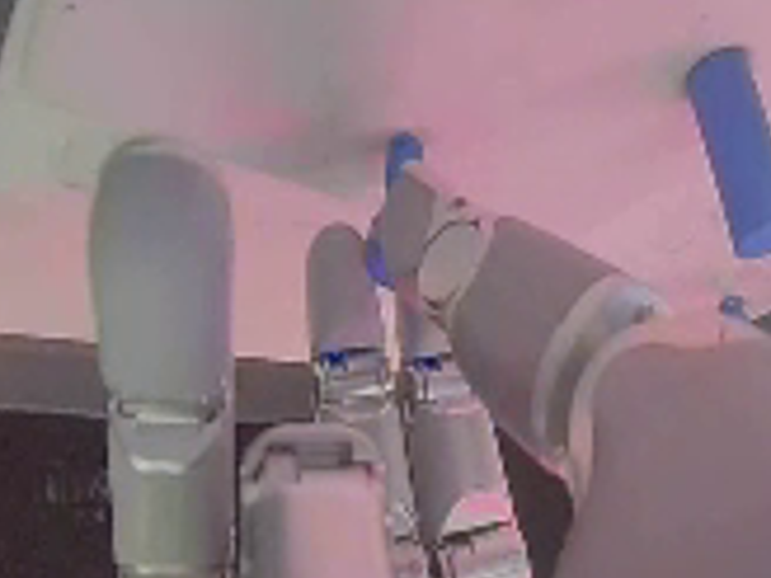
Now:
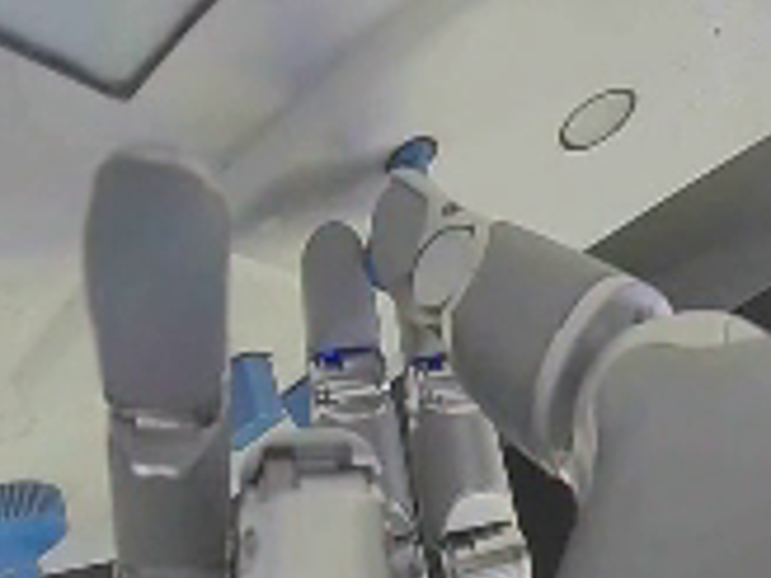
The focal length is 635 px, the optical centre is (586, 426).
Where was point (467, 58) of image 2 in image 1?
out of view
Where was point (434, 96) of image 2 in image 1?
out of view
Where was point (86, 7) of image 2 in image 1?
out of view
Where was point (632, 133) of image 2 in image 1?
out of view
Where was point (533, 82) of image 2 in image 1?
out of view
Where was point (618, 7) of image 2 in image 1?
out of view
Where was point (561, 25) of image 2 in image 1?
out of view
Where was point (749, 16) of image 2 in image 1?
out of view
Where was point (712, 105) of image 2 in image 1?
out of view
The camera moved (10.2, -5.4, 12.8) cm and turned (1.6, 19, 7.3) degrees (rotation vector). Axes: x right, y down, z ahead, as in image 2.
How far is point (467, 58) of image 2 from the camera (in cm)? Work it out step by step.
Match in image 1: out of view, so can't triangulate
Estimated depth ≈ 11.4 cm
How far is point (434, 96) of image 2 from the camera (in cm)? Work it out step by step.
Match in image 1: out of view, so can't triangulate
Estimated depth ≈ 11.9 cm
